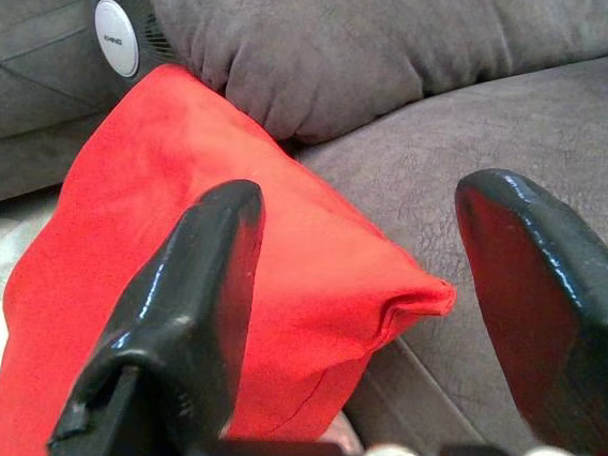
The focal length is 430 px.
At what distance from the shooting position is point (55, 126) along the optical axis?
31.71 inches

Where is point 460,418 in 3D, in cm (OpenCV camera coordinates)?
(7.1, 8.6, 19.9)

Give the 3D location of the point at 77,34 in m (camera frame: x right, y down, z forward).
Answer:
(-0.387, -0.330, 0.724)

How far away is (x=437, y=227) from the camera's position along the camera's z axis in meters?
0.23

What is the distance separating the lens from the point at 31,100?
0.74 m

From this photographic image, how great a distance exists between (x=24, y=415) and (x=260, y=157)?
0.23 meters

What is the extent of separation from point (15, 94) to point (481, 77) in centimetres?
74.1

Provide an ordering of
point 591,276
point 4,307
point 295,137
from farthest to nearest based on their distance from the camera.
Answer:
point 4,307
point 295,137
point 591,276

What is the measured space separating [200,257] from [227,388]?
22 millimetres

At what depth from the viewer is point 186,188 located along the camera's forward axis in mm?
235

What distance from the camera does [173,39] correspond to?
1.058 feet

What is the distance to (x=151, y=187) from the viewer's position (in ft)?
0.84

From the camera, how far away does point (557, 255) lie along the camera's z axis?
65 mm

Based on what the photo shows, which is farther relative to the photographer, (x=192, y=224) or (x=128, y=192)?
(x=128, y=192)

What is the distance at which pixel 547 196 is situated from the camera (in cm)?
7.8

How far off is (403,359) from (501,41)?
286 millimetres

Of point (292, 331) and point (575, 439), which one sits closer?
point (575, 439)

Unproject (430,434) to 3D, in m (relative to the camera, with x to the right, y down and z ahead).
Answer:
(0.062, 0.101, 0.216)

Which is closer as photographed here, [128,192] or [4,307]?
[128,192]

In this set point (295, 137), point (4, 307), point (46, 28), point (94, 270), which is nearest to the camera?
point (94, 270)

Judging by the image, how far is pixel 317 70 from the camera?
0.29m

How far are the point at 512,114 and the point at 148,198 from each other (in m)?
0.24

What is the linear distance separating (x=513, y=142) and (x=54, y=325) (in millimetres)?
315
